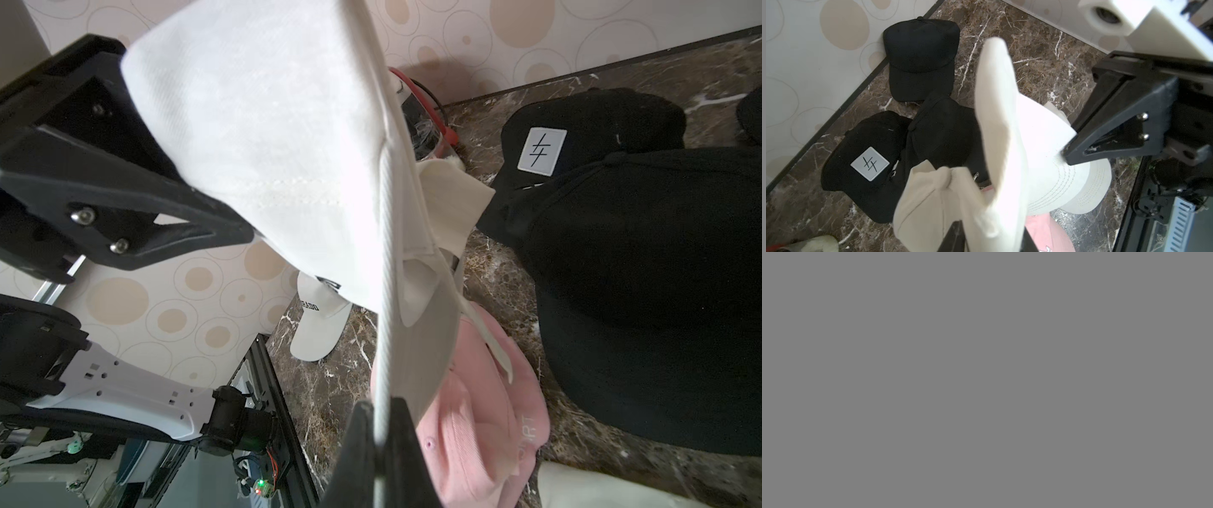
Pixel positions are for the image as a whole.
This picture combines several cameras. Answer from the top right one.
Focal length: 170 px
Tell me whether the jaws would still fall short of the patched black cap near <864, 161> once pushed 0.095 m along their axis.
Yes.
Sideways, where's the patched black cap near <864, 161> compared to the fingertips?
About 0.25 m left, I think.
